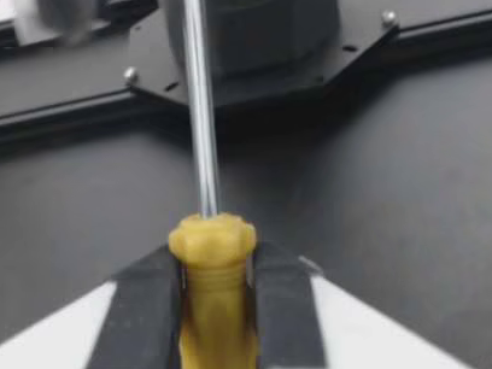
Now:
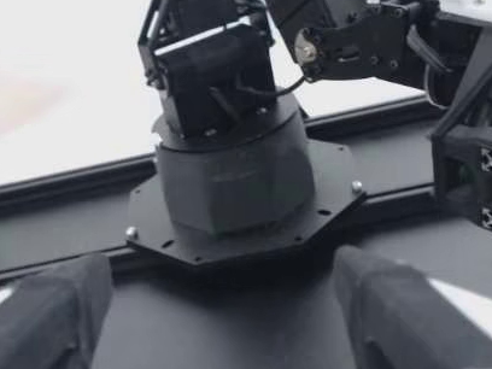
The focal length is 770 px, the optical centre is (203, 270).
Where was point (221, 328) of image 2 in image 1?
[231, 180]
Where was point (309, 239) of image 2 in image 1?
[331, 80]
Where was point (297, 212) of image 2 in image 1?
[319, 49]
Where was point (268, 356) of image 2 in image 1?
[284, 211]
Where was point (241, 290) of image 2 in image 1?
[254, 138]
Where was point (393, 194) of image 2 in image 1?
[428, 28]
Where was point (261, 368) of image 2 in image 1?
[276, 224]
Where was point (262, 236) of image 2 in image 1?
[278, 77]
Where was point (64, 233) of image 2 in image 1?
[57, 77]
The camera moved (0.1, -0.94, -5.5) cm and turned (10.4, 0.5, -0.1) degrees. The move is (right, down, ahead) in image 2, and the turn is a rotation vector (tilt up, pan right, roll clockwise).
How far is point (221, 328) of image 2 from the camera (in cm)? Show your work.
Match in image 1: (231, 180)
Lens distortion: small
With the camera's turn undone = (231, 180) rotated by (-10.4, -0.5, 0.1) degrees = (224, 320)
Disparity in y = 320 - 328 = -8 px, too small to triangulate
Depth ~ 55.8 cm
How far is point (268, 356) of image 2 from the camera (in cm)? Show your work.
Match in image 1: (284, 211)
Lens distortion: small
With the camera's turn undone = (284, 211) rotated by (-10.4, -0.5, 0.1) degrees = (277, 351)
Disparity in x = 277 - 268 = 9 px, too small to triangulate
Depth ~ 52.1 cm
